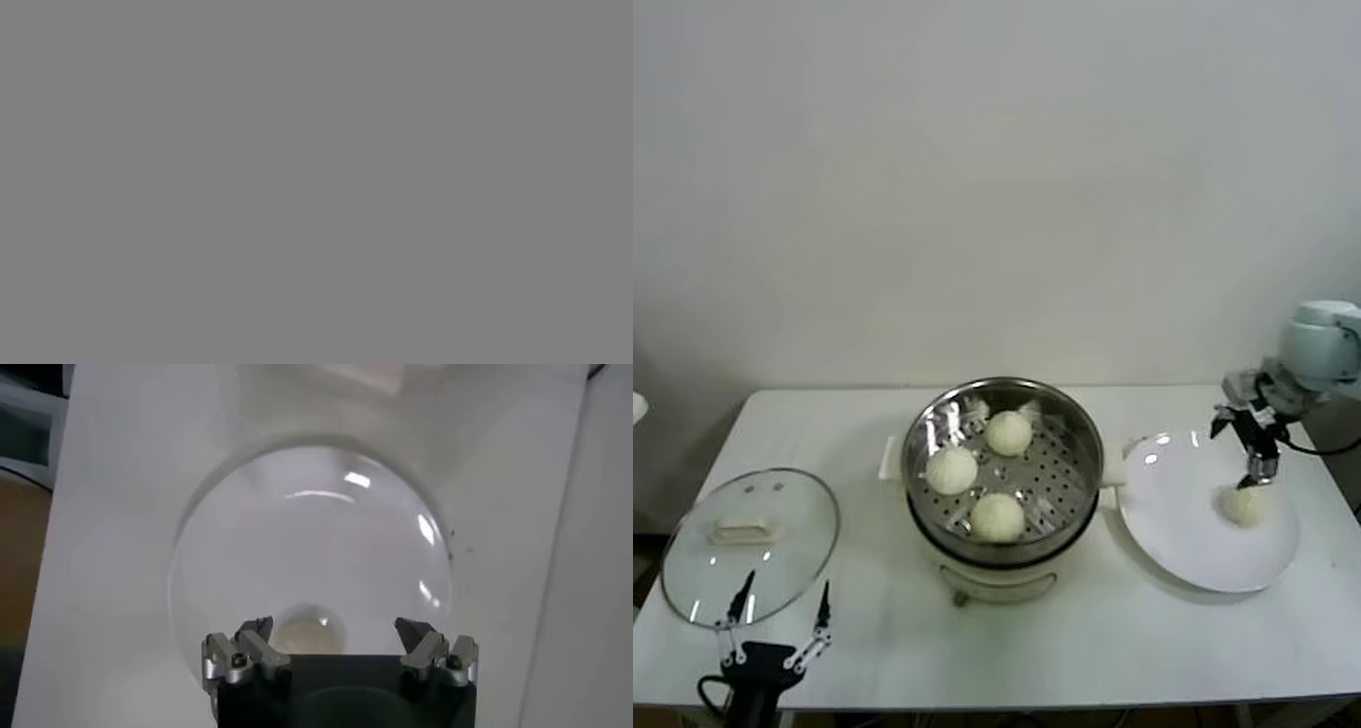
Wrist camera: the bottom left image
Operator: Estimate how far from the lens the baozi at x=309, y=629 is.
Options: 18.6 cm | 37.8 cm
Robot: 37.8 cm
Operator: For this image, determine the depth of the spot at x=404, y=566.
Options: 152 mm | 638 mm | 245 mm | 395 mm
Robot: 395 mm
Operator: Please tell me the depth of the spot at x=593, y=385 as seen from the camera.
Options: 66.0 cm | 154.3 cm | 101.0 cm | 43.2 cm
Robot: 43.2 cm
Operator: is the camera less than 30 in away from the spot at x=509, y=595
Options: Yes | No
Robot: Yes
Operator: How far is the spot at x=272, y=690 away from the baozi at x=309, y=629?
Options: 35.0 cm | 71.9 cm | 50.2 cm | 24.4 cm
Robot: 24.4 cm
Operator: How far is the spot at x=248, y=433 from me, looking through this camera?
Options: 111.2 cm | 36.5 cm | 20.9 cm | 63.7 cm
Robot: 36.5 cm
